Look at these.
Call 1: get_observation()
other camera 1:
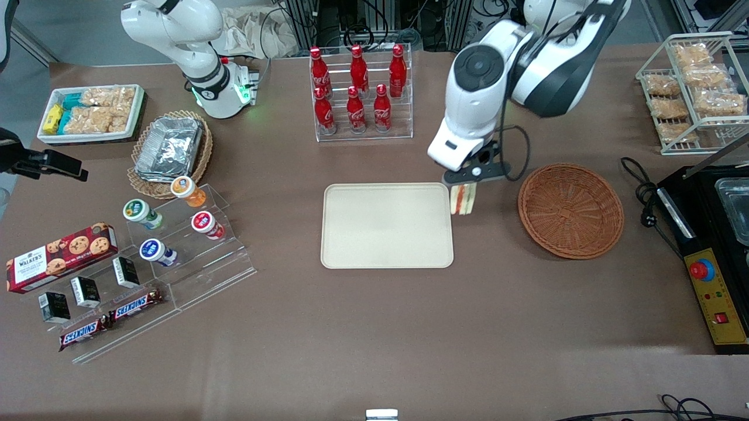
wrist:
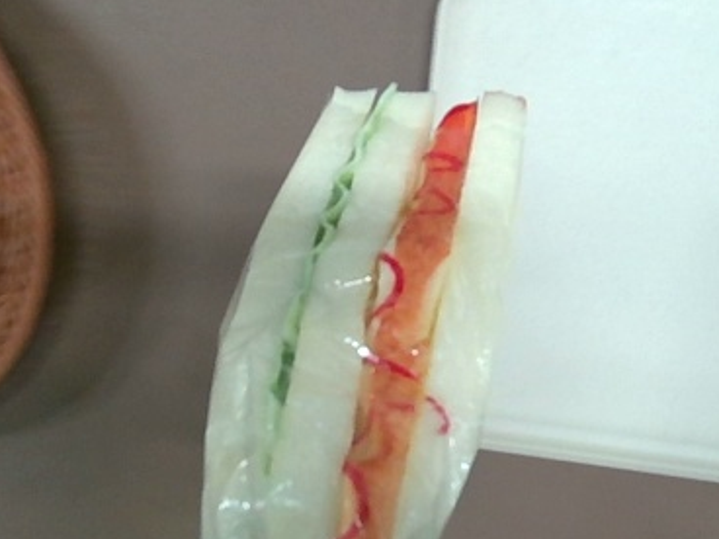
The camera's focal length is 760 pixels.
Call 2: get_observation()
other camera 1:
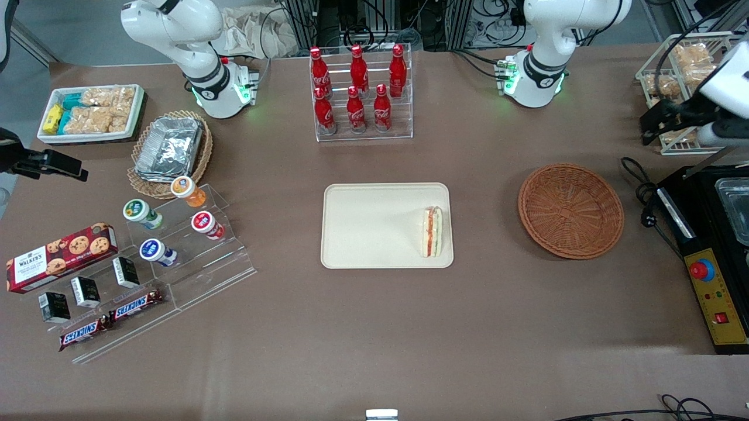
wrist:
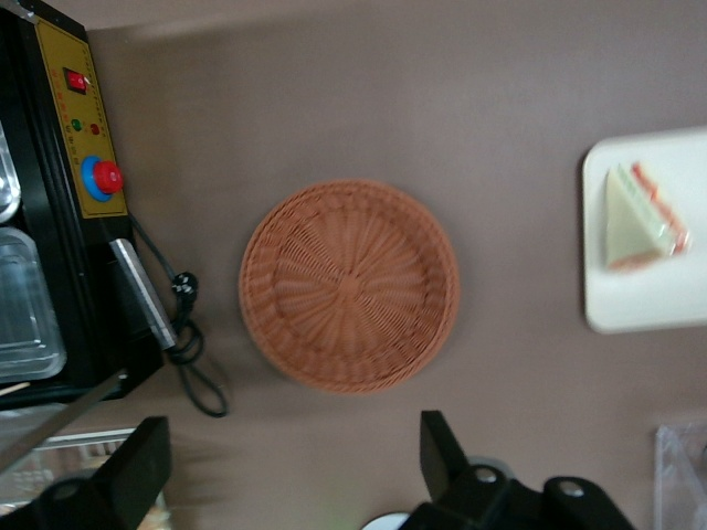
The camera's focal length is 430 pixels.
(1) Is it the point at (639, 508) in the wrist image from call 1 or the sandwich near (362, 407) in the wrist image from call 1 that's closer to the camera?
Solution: The sandwich near (362, 407) in the wrist image from call 1.
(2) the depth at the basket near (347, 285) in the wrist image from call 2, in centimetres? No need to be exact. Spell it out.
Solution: Sixty-one centimetres.
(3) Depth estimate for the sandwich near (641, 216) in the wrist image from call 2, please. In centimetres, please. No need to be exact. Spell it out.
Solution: Fifty-five centimetres.
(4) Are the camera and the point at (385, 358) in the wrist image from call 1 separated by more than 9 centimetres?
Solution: Yes.
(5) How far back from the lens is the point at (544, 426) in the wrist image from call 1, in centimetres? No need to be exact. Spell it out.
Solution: Forty-four centimetres.
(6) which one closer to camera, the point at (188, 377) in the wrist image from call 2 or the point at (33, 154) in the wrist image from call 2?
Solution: The point at (33, 154) in the wrist image from call 2.
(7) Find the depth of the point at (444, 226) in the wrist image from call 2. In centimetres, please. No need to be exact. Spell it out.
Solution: Sixty-one centimetres.
